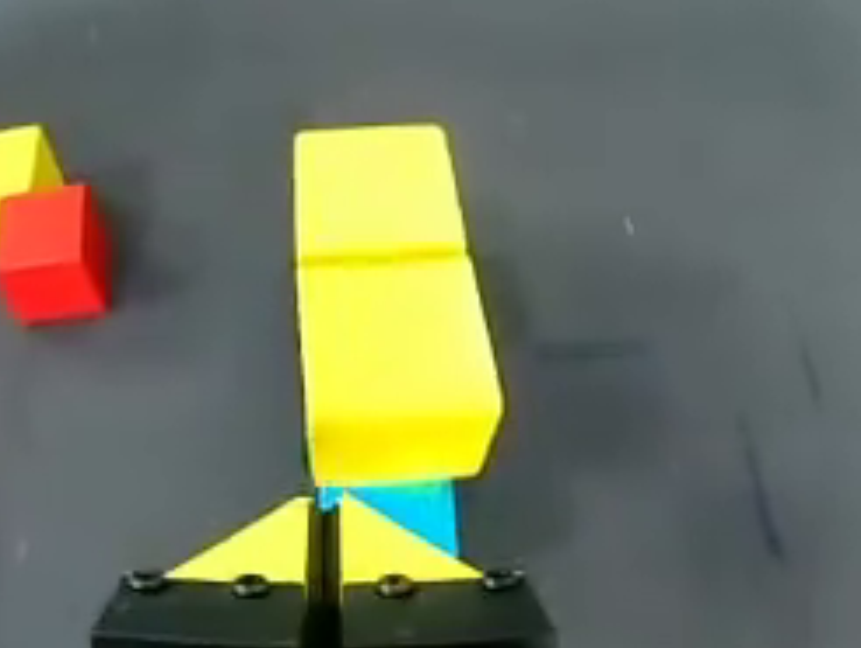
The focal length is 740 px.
Query: Grasp planning: width of the yellow cube near 393,341?
(A) 5.6 cm
(B) 2.9 cm
(C) 10.7 cm
Result: B
Query: Is the red cube near 54,253 or the yellow cube near 393,341 the nearer one?
(A) the yellow cube
(B) the red cube
Result: A
